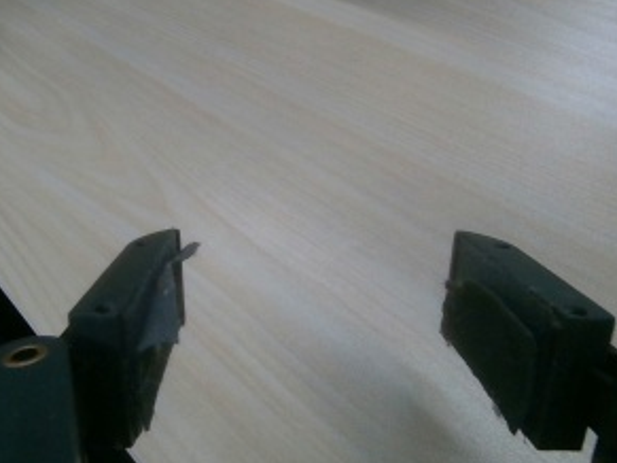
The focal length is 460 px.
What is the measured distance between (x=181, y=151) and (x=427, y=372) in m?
0.128

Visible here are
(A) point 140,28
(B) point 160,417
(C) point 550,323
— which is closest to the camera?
(C) point 550,323

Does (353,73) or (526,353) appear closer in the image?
(526,353)

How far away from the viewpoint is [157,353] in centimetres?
8.2

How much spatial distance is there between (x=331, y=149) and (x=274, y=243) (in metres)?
0.047

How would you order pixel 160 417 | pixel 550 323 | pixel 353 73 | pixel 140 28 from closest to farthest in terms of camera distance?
1. pixel 550 323
2. pixel 160 417
3. pixel 353 73
4. pixel 140 28

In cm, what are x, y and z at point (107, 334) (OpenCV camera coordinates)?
(-2.9, 1.5, 6.5)

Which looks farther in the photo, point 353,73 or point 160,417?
point 353,73

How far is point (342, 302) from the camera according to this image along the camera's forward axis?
0.150 metres

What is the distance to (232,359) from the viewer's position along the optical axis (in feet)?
0.467

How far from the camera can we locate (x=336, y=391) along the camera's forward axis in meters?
0.135

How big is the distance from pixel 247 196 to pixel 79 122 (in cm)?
9.8

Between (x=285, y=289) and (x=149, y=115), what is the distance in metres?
0.111

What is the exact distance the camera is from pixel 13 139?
8.15 inches

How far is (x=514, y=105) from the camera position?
19.0 centimetres

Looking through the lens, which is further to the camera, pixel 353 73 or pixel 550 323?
pixel 353 73

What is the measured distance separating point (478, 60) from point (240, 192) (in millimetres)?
119

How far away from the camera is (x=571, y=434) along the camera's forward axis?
0.074 metres

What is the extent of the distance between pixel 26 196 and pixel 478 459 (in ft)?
0.627

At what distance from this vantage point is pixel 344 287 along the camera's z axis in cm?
15.3

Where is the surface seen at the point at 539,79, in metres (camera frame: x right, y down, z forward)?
(0.095, -0.063, 0.196)

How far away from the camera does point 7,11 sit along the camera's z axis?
10.77 inches

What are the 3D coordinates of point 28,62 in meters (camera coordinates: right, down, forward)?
(-0.154, -0.093, 0.241)
